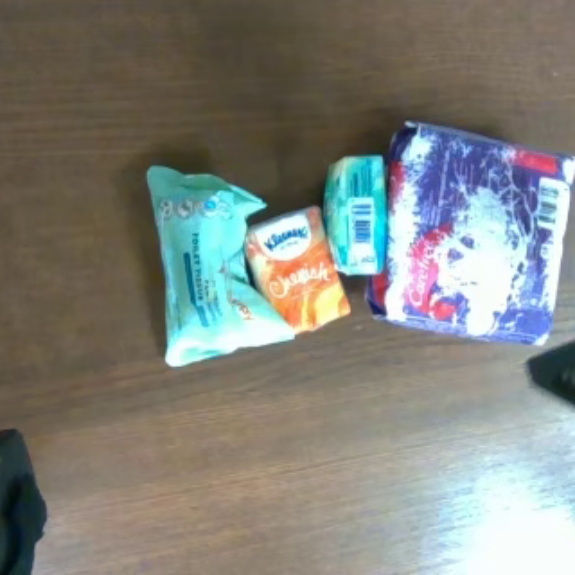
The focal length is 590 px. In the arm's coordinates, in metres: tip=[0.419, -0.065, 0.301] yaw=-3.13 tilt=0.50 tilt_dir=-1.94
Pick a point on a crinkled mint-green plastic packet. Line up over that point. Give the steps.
Crinkled mint-green plastic packet: at (221, 317)
Going straight down, the gripper lands at: (236, 309)
Gap right in the picture: about -0.009 m
Gap up in the picture: about -0.005 m
Picture right, in the arm's axes = (cos(yaw), sin(yaw)) = (cos(-3.13), sin(-3.13)) = (-1.000, -0.012)
Picture up, in the arm's axes = (-sin(yaw), cos(yaw)) = (0.012, -1.000)
Move = gap right * picture right + gap up * picture up = -0.009 * (-1.000, -0.012) + (-0.005) * (0.012, -1.000) = (0.009, 0.005) m
New position = tip + move = (0.419, -0.065) + (0.009, 0.005) = (0.428, -0.060) m
Distance to move = sqrt(0.009^2 + 0.005^2) = 0.010 m
Lined up already (within 0.02 m)? 0.010 < 0.02, so yes
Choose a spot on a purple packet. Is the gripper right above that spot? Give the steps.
Purple packet: at (464, 284)
Going straight down, the gripper lands at: (236, 309)
Gap right in the picture: about 0.141 m
Gap up in the picture: about 0.015 m
Picture right, in the arm's axes = (cos(yaw), sin(yaw)) = (cos(-3.13), sin(-3.13)) = (-1.000, -0.012)
Picture up, in the arm's axes = (-sin(yaw), cos(yaw)) = (0.012, -1.000)
Move = gap right * picture right + gap up * picture up = 0.141 * (-1.000, -0.012) + 0.015 * (0.012, -1.000) = (-0.141, -0.017) m
New position = tip + move = (0.419, -0.065) + (-0.141, -0.017) = (0.278, -0.082) m
Distance to move = sqrt((-0.141)^2 + (-0.017)^2) = 0.142 m
Lined up (within 0.02 m)? 0.142 >= 0.02, so no
